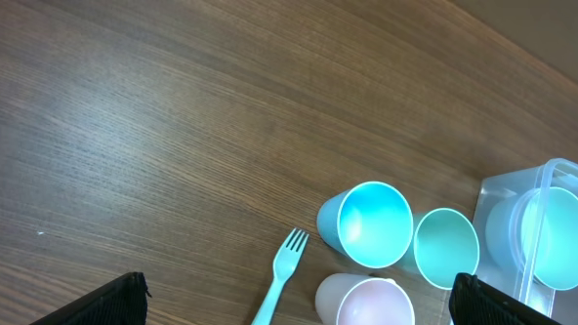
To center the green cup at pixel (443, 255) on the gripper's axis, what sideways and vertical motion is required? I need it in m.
To center the green cup at pixel (443, 255) on the tool axis, the gripper moves 0.151 m right and 0.149 m down.
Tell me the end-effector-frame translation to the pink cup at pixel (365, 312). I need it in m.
Move 0.061 m right, 0.169 m down and 0.136 m forward.
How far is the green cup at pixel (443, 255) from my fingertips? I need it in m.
Roughly 0.286 m.
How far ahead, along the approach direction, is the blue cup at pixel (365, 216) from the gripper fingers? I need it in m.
The blue cup at pixel (365, 216) is 0.226 m ahead.
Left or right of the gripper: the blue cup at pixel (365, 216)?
Right, as far as I can tell.
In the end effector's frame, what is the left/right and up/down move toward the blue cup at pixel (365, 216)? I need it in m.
In the tool frame, pointing the fingers straight at the blue cup at pixel (365, 216) calls for a shift of 0.072 m right and 0.122 m down.
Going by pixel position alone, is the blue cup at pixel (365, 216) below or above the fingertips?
The blue cup at pixel (365, 216) appears above the fingertips in the camera image.
